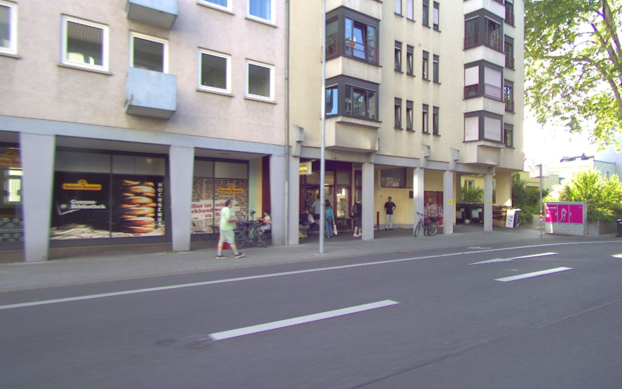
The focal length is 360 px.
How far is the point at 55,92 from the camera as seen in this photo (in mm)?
10094

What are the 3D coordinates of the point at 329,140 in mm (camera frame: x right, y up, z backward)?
(733, 2060, -14401)

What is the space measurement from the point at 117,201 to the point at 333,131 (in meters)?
8.61

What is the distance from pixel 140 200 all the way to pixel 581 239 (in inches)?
706

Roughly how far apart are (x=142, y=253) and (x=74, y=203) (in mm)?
4286

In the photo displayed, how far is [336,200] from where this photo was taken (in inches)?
749

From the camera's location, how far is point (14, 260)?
9.43 metres

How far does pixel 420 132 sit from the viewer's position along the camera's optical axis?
18.1 meters

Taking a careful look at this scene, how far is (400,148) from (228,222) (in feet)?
32.0

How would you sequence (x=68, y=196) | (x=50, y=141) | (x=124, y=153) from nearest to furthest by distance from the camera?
(x=50, y=141) → (x=68, y=196) → (x=124, y=153)

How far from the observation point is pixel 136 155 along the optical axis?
13955 mm

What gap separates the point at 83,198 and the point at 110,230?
143cm

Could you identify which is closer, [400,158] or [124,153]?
[124,153]

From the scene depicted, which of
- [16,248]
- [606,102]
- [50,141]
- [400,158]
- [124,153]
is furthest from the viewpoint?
[606,102]

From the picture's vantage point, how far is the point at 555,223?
69.9 ft

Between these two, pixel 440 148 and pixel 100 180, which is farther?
pixel 440 148

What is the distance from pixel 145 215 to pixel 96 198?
1.76 m

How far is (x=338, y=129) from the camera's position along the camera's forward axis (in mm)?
14425

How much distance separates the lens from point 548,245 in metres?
12.8

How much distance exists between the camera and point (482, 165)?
21074mm

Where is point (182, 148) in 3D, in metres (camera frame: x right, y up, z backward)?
(-4.26, 1.47, -11.96)

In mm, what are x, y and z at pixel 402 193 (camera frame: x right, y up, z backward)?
(5410, 50, -21173)
